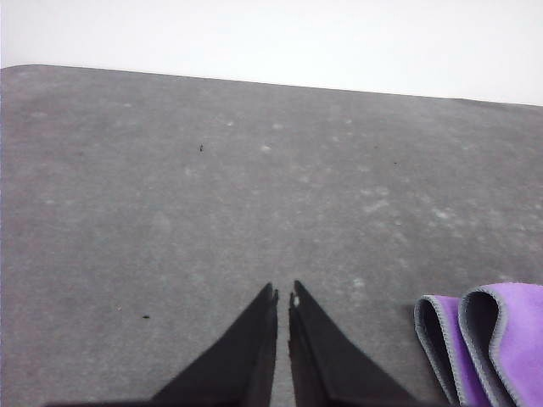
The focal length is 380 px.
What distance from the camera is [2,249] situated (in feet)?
0.941

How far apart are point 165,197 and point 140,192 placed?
0.083 feet

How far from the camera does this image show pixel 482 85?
2.442ft

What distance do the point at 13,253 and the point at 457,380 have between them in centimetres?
31.0

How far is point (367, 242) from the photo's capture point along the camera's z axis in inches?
13.45

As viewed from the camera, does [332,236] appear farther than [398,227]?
No

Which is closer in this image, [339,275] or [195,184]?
[339,275]

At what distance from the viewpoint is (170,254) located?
0.989 ft

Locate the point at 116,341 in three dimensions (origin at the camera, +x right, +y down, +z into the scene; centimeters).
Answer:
(-10.0, 8.3, 23.3)

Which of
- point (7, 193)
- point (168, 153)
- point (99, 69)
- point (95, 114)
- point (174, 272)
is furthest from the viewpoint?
point (99, 69)

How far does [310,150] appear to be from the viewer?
0.491m

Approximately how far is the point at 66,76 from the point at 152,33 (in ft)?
0.510

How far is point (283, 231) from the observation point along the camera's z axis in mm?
341

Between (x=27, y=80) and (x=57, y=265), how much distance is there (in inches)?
17.90

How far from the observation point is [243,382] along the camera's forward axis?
73 millimetres

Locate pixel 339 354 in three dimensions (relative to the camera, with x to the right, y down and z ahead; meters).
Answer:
(0.012, 0.033, 0.083)

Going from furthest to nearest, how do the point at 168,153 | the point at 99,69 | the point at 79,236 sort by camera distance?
the point at 99,69 > the point at 168,153 > the point at 79,236

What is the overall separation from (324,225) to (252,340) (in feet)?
0.892

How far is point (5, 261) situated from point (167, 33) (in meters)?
0.502

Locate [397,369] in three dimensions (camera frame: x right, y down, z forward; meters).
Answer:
(0.070, 0.102, 0.236)

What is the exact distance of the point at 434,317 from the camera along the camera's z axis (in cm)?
26.0

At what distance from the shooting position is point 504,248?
356mm

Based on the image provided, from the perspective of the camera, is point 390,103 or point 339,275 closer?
point 339,275
